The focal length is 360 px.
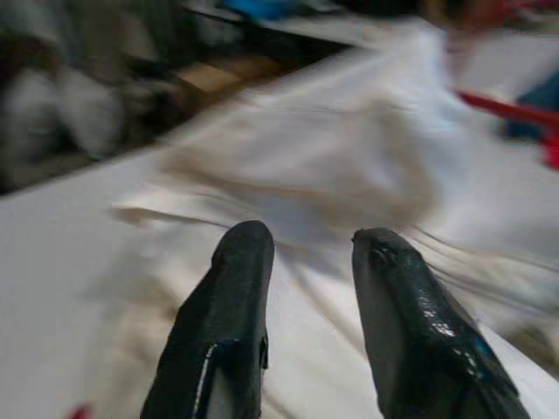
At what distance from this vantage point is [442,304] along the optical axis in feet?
0.211

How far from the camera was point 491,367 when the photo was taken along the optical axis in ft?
0.188

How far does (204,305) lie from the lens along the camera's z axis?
64 millimetres

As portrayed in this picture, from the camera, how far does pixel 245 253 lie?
0.078 m

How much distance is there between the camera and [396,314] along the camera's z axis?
2.59 inches

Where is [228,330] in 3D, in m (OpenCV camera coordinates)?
(-0.009, 0.019, 0.059)

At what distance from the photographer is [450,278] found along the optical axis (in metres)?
0.342

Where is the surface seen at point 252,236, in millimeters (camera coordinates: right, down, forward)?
(-7, 6, 88)

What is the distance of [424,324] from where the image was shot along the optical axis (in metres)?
0.061

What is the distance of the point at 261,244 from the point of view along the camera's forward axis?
3.36 inches

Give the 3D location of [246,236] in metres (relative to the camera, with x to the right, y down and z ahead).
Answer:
(-0.009, 0.006, 0.087)

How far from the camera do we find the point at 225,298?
2.56 inches
